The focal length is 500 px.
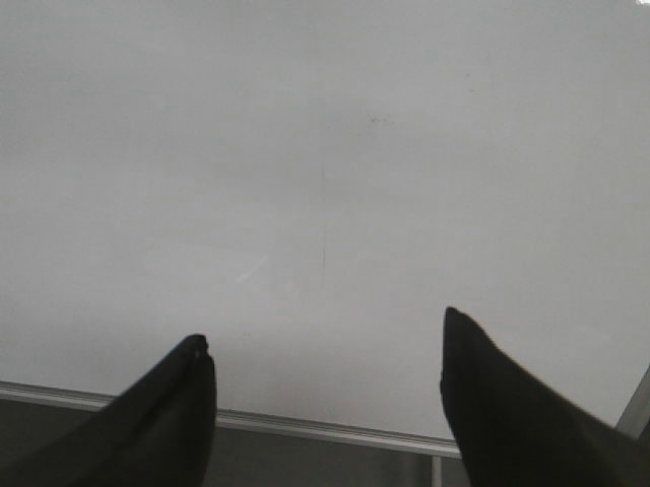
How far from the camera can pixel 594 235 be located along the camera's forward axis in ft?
1.011

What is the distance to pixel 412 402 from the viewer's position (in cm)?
38.2

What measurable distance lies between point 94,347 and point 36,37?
21.7cm

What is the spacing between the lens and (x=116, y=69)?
0.282 m

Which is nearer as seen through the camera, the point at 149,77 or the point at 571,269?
the point at 149,77

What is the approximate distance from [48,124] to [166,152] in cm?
7.0

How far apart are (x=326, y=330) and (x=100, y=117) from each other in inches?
7.90

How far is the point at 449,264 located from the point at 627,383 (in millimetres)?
163

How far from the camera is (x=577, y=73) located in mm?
267

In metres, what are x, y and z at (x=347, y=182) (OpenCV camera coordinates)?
(0.016, -0.030, 0.304)

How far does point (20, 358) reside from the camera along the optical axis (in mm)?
384

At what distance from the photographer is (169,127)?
29.6 cm

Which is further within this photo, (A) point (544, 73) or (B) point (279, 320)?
(B) point (279, 320)

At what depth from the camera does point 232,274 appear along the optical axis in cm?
34.0

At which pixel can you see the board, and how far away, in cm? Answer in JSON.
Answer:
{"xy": [306, 101], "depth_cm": 28.4}

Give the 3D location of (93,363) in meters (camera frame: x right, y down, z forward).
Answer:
(-0.173, 0.100, 0.383)

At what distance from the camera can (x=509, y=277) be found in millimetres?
326
